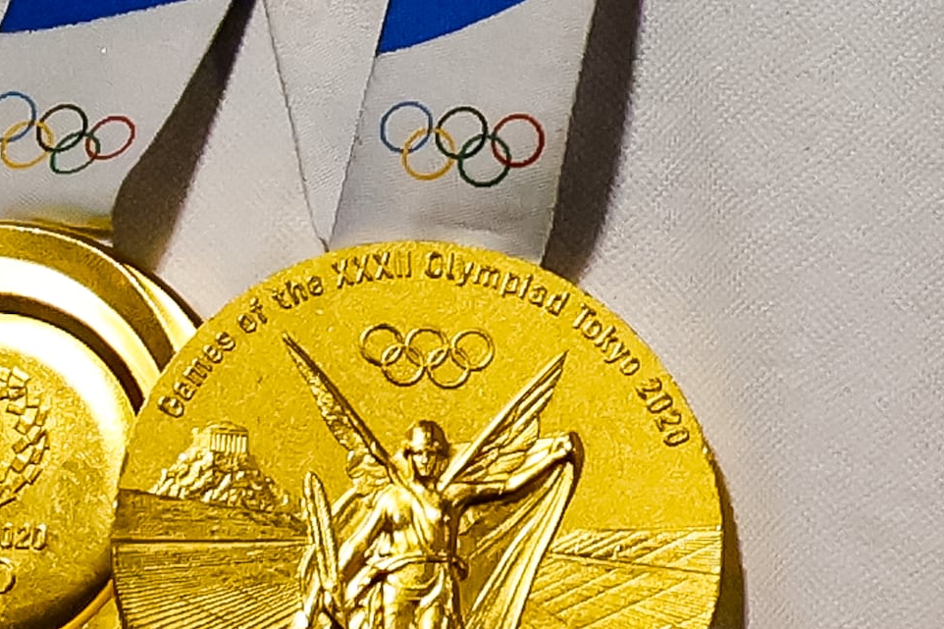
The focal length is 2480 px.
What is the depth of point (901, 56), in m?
0.35
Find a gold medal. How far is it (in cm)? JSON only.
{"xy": [414, 539], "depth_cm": 33.9}
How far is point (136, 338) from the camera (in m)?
0.36
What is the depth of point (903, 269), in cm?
34.3
